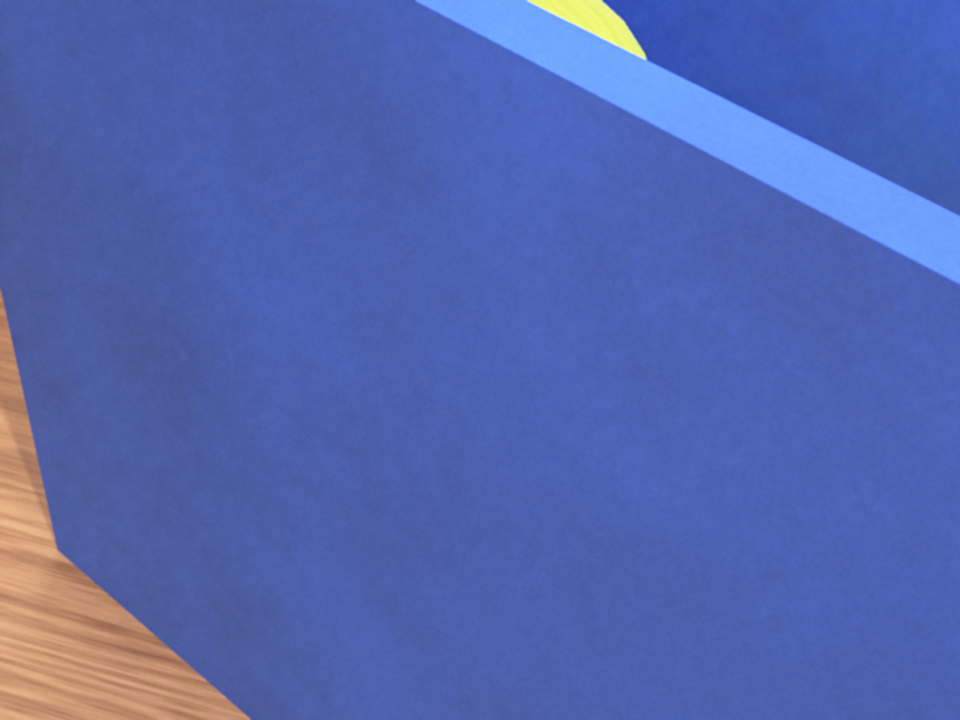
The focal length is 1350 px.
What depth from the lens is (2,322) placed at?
1.426ft

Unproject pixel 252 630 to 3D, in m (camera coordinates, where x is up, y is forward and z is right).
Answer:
(-0.062, 0.311, -0.052)

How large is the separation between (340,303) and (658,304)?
65 millimetres

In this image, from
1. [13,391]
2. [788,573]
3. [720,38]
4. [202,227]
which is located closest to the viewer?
[788,573]

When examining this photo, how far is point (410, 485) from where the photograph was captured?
0.232m

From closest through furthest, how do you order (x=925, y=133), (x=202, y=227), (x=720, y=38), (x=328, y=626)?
(x=202, y=227) < (x=328, y=626) < (x=925, y=133) < (x=720, y=38)

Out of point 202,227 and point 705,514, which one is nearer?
point 705,514

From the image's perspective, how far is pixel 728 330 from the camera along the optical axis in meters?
0.165

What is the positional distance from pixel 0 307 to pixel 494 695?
0.259 m

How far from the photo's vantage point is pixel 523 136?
0.171 m

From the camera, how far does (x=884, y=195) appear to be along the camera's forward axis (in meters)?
0.150

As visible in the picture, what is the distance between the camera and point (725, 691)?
7.99 inches

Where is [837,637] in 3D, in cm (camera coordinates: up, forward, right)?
(-3.7, 18.0, 4.8)

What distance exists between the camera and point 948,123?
1.126 ft

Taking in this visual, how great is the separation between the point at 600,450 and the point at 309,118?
64mm

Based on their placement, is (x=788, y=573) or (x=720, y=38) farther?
(x=720, y=38)

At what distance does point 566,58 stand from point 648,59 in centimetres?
24.0

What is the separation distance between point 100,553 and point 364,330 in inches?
6.54

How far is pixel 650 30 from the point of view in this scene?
390 mm

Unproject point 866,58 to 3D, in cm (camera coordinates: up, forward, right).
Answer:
(7.8, 34.9, 10.0)

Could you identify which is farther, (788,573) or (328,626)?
(328,626)

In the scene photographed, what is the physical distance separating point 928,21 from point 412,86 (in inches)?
7.86

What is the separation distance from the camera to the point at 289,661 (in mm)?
306
